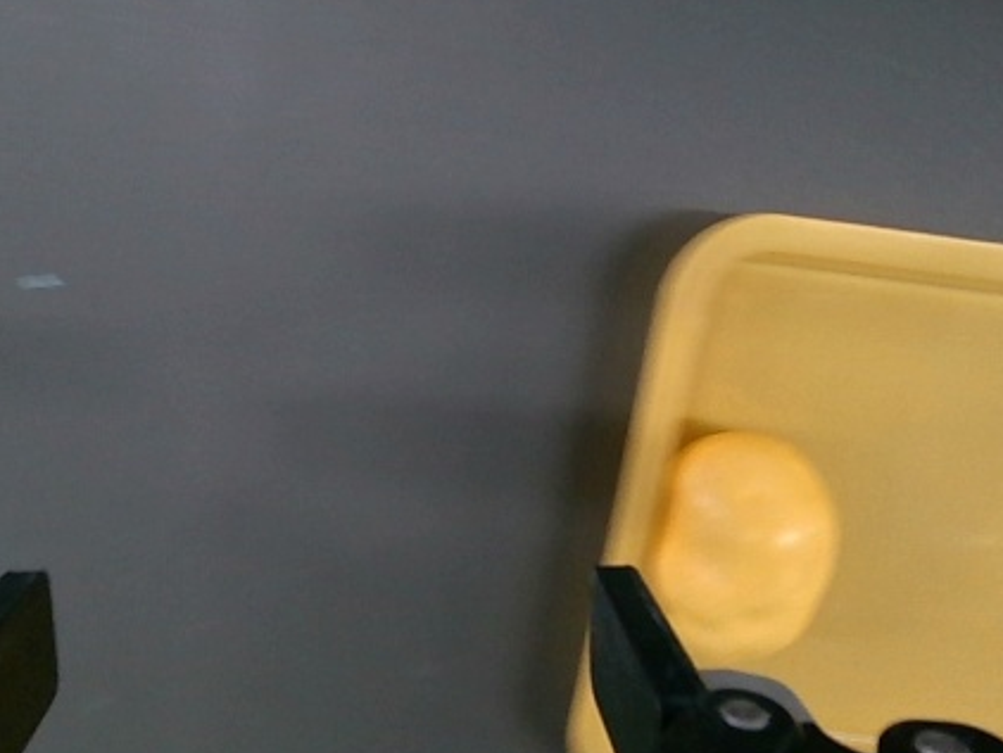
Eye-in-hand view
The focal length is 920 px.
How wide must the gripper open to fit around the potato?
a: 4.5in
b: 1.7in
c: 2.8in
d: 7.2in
c
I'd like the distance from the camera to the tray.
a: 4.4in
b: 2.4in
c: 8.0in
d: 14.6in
d
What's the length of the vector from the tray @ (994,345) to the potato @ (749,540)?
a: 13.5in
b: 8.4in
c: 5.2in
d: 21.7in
c
